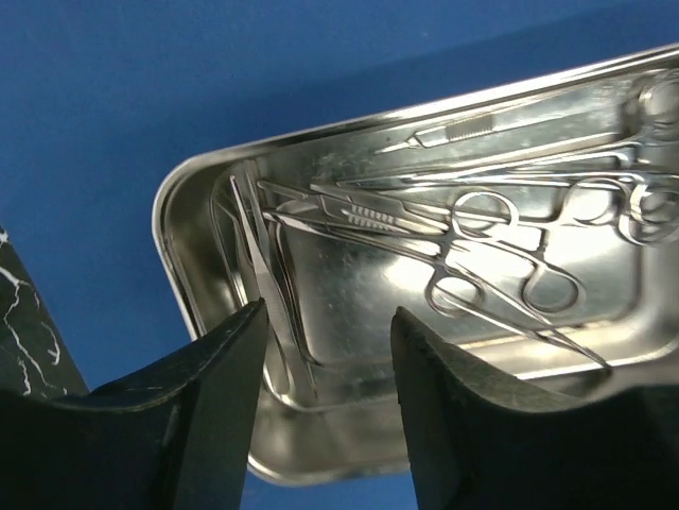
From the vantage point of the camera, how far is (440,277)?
204 millimetres

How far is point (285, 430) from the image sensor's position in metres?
0.216

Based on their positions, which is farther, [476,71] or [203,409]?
[476,71]

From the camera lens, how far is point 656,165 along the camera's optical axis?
179 millimetres

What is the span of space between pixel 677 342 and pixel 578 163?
0.342 ft

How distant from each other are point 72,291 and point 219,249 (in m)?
0.089

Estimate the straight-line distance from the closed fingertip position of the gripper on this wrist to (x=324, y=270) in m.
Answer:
0.059

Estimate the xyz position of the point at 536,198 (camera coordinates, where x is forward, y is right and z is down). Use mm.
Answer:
(187, 93, -27)

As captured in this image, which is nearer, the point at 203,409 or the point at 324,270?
the point at 203,409

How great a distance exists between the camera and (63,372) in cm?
24.5

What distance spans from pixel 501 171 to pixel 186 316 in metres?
0.149

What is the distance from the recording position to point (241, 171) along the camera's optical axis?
190mm

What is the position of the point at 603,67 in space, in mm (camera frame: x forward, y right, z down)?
(130, 86, -60)

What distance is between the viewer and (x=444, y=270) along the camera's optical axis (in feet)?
0.663

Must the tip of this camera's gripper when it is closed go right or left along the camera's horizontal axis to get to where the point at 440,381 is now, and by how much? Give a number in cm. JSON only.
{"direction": "right", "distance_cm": 2.2}

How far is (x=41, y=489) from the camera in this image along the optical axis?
0.039 m

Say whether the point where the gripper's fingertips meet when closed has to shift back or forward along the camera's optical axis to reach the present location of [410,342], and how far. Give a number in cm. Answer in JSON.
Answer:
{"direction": "back", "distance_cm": 4.6}

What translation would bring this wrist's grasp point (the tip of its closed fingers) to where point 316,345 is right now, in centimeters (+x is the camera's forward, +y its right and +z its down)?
(7.3, -0.6, 2.8)

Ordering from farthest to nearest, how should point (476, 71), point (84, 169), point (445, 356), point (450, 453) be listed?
point (84, 169)
point (476, 71)
point (445, 356)
point (450, 453)

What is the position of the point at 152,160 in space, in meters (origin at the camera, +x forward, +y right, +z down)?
(0.193, -0.084, -0.045)

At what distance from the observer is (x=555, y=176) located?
183 millimetres

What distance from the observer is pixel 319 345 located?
222 millimetres

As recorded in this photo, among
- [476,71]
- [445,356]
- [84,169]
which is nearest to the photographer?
[445,356]

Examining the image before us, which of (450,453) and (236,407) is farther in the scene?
(236,407)

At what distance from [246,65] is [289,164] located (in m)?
0.045

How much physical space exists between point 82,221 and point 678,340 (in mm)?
299

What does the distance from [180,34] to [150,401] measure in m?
0.165
